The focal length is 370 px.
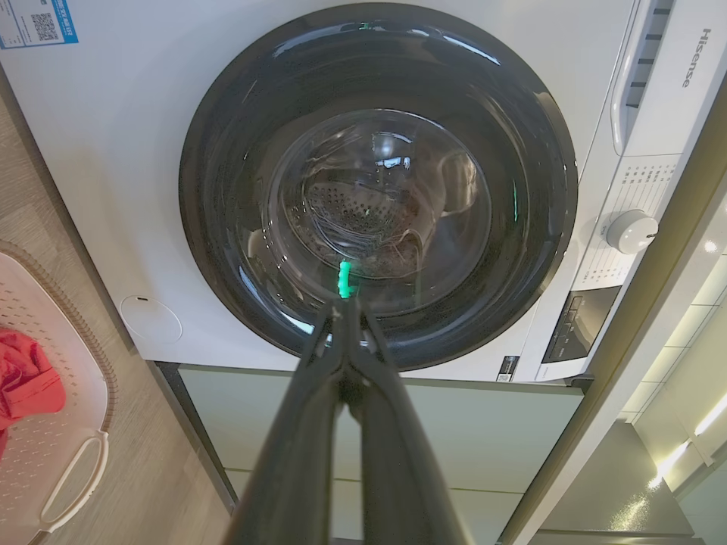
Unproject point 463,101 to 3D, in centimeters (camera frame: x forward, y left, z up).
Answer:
(36.6, -10.0, 17.2)

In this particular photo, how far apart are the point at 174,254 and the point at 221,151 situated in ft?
0.672

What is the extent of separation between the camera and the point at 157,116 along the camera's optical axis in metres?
0.420

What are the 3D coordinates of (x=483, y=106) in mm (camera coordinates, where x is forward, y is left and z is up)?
(361, -118, 164)

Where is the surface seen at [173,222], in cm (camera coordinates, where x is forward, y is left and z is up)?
(50.4, 26.4, 6.9)

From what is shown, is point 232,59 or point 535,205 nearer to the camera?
point 232,59

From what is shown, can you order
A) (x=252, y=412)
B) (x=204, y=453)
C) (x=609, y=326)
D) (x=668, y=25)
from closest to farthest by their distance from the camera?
(x=668, y=25), (x=609, y=326), (x=252, y=412), (x=204, y=453)

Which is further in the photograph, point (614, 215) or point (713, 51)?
point (614, 215)

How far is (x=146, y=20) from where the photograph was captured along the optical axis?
0.362 meters

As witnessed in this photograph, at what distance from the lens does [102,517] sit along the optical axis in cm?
64.8

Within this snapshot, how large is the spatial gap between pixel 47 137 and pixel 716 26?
0.749 meters

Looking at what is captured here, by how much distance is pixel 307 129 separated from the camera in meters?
0.424

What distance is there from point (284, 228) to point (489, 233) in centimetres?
26.6

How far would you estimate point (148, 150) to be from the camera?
0.446 m

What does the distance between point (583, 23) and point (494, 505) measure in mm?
1004

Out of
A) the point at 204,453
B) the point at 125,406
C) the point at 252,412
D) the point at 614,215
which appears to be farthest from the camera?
the point at 204,453

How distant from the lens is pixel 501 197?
43.3 cm

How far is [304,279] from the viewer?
53.4 cm

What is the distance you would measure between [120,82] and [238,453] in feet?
2.750

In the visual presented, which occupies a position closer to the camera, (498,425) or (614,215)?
(614,215)

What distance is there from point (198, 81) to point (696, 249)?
0.602 meters

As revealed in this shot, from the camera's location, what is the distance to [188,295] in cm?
58.1

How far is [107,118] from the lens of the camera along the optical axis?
1.407 ft
